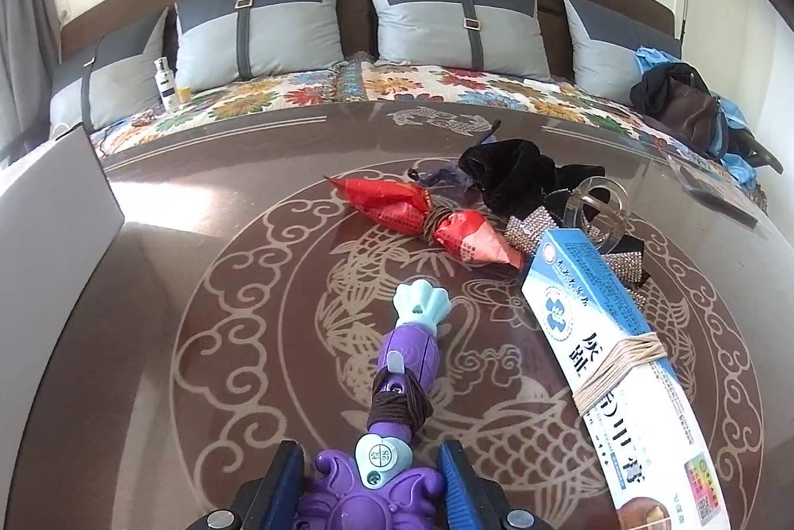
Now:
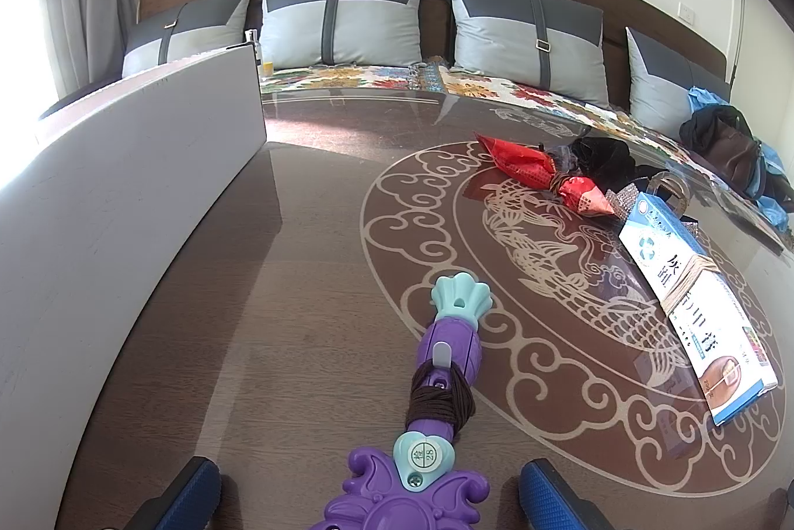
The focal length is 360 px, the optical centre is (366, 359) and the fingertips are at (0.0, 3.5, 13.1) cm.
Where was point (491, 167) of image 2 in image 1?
[354, 212]
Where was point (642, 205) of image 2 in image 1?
[548, 251]
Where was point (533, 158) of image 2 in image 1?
[397, 195]
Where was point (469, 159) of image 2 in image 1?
[330, 204]
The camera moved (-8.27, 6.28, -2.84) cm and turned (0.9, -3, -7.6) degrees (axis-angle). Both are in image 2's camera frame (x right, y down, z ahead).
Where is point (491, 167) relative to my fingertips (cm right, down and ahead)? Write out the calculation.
In image 1: (354, 212)
Lens distortion: too large to triangulate
Depth by eye ~ 24.7 cm
Right of the camera ~ 10.1 cm
Down from the camera ~ -15.4 cm
From the fingertips = (right, down, depth) - fingertips = (10.1, -15.4, 24.7) - (0.0, 3.5, 13.1) = (10.1, -18.9, 11.6) cm
Is that point where the fingertips would close? no
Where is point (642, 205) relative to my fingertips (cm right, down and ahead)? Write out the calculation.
In image 1: (548, 251)
Lens distortion: too large to triangulate
Depth by eye ~ 16.1 cm
Right of the camera ~ 17.4 cm
Down from the camera ~ -9.6 cm
From the fingertips = (right, down, depth) - fingertips = (17.4, -9.6, 16.1) - (0.0, 3.5, 13.1) = (17.4, -13.1, 3.0) cm
Is that point where the fingertips would close? no
